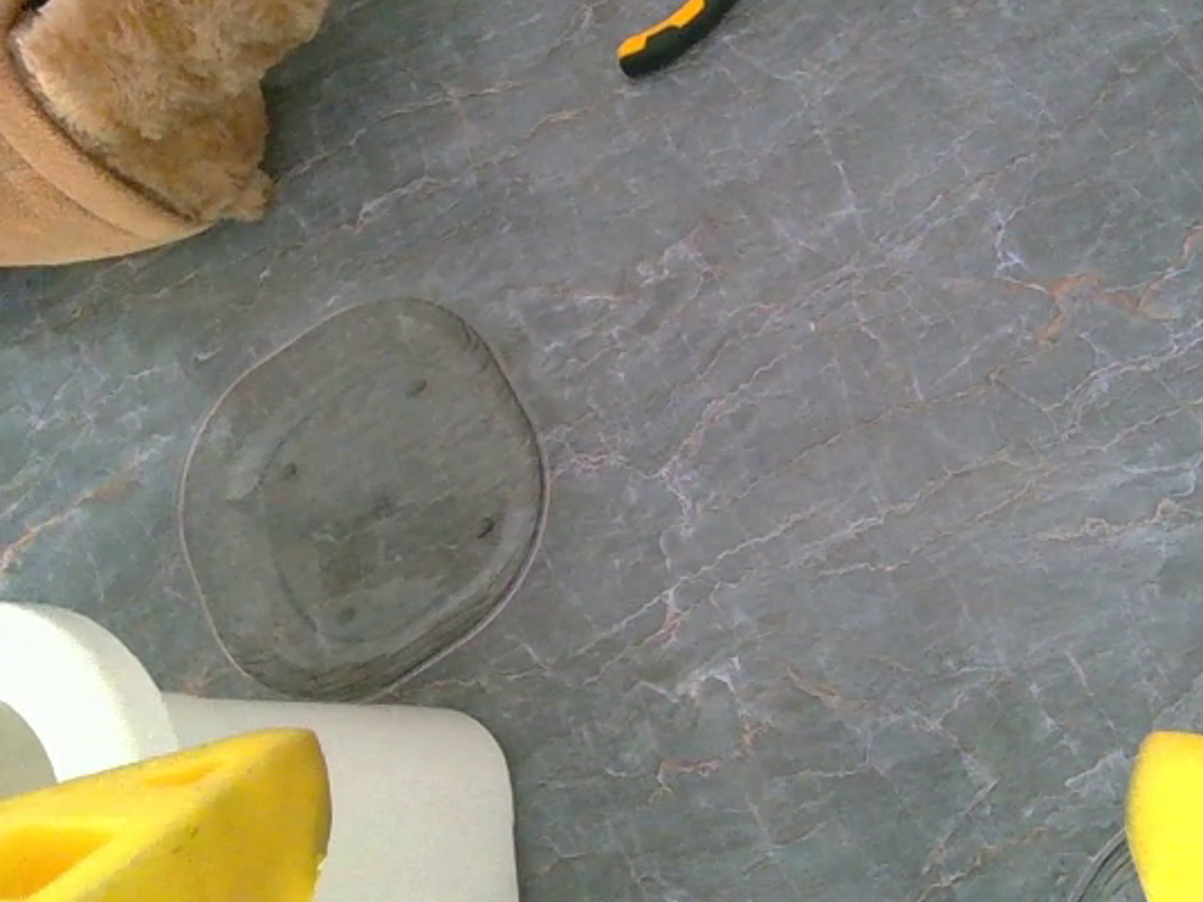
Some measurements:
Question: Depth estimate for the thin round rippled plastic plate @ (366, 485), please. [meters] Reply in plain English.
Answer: Along the camera's viewing axis, the thin round rippled plastic plate @ (366, 485) is 0.341 m out.

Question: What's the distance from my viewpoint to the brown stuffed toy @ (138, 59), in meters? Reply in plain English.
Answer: In this image, the depth of the brown stuffed toy @ (138, 59) is roughly 0.298 m.

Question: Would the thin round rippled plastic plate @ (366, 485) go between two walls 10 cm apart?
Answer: no

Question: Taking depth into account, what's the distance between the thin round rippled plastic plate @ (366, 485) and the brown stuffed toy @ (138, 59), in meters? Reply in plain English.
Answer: Going straight from the thin round rippled plastic plate @ (366, 485) to the brown stuffed toy @ (138, 59) covers 0.166 m.

